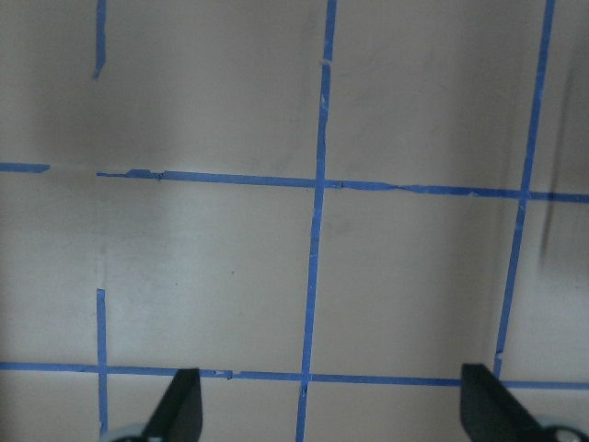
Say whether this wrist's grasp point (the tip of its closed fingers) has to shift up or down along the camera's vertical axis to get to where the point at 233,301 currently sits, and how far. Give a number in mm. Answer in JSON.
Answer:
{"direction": "down", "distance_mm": 36}

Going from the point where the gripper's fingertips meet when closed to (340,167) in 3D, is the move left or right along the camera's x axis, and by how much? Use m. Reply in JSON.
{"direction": "right", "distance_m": 0.038}

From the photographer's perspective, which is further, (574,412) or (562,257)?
(574,412)

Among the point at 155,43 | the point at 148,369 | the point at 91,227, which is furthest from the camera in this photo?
the point at 148,369

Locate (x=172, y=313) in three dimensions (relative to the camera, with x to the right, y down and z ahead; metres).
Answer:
(-0.146, 0.108, 0.506)

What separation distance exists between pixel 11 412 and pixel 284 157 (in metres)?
0.459

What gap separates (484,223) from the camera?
49.7 centimetres

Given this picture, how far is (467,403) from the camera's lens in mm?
140

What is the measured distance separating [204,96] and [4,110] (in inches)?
8.61

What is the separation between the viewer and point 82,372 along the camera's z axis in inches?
20.32

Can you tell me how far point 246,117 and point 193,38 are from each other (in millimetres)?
98

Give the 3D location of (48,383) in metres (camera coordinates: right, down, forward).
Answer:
(-0.301, 0.196, 0.517)

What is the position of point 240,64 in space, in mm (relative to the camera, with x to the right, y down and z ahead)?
(-59, -170, 460)

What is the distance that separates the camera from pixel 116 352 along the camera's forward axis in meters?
0.513

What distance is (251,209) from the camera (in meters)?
0.487

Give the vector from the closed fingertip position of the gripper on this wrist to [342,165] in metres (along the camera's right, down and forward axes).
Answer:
(0.041, -0.122, 0.321)

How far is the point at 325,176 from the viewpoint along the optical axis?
483 millimetres

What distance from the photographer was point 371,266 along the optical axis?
50.3 centimetres

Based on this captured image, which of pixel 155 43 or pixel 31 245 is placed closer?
pixel 155 43

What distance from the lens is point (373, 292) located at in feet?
1.668

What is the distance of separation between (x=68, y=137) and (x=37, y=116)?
3.9 cm

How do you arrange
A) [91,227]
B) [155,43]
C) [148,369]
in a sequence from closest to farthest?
[155,43] < [91,227] < [148,369]

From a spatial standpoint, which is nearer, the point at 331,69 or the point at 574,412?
the point at 331,69

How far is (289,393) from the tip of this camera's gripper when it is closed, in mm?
399

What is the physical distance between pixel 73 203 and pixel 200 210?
0.142 m

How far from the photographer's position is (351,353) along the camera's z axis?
521mm

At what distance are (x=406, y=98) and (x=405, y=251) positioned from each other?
0.568 feet
